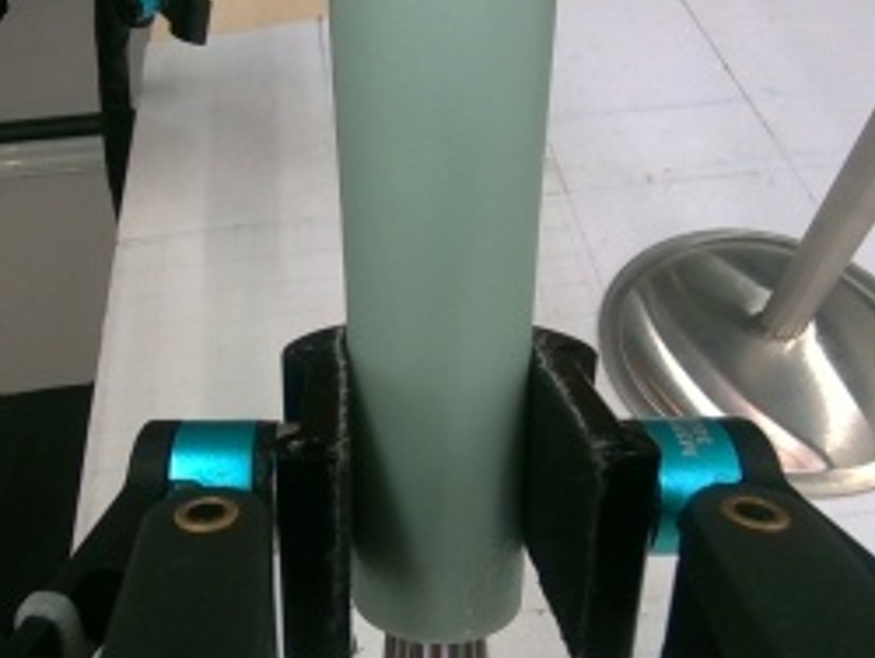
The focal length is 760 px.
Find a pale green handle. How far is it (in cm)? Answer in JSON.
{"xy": [442, 5], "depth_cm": 7.3}
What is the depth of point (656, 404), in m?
0.324
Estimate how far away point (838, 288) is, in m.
0.350
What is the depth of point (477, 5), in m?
0.074
